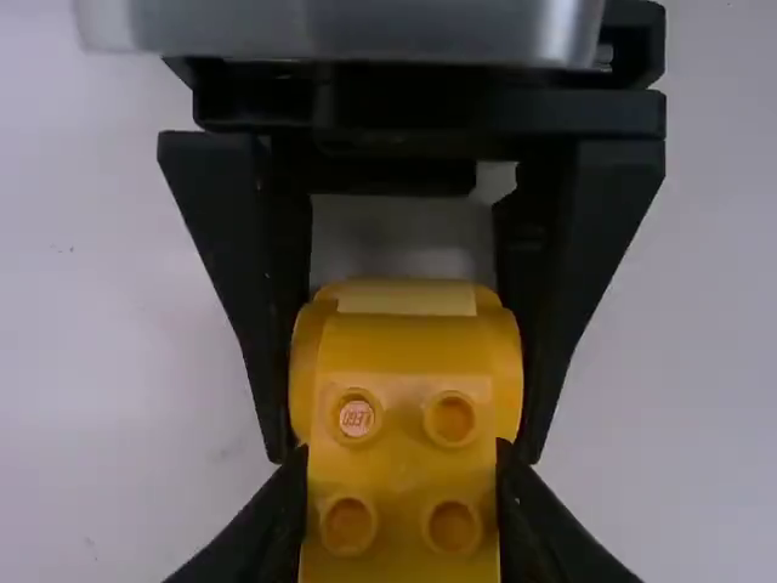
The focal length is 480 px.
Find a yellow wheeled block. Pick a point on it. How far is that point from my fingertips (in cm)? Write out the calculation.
Where the fingertips would meet: at (401, 468), depth ≈ 9.5 cm
Yellow wheeled block: at (406, 388), depth ≈ 8.6 cm
Ahead = object depth − fingertip depth = 8.6 − 9.5 = -0.9 cm
Right of the fingertips ≈ 0.1 cm
Down from the fingertips ≈ -1.8 cm
Straight-line distance = √(ahead² + right² + down²) = √((-0.9)² + 0.1² + (-1.8)²) = 2.0 cm
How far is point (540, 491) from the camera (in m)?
0.07
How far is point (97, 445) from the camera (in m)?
0.13
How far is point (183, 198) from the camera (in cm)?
9.0
